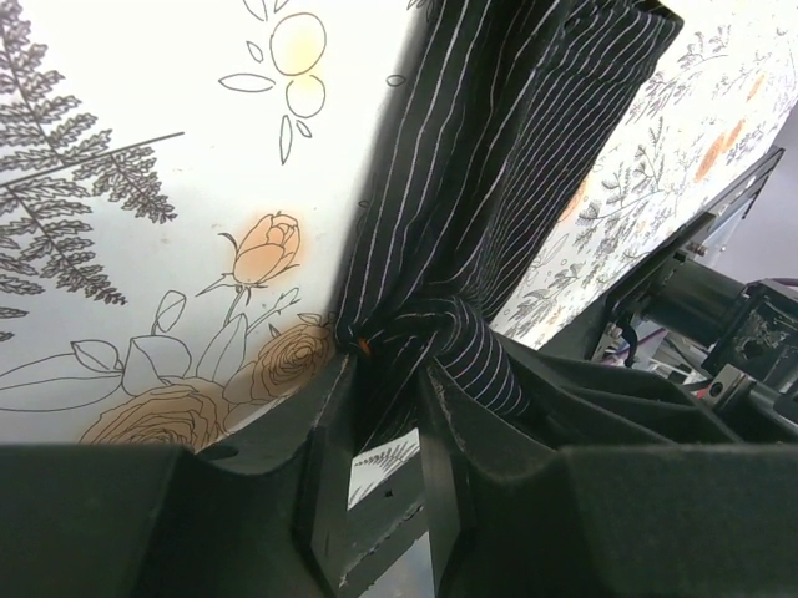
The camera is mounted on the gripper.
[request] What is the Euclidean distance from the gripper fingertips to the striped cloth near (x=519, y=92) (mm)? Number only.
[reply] 83
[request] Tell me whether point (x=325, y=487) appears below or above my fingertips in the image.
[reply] below
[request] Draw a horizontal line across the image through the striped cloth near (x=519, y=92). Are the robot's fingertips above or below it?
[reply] below
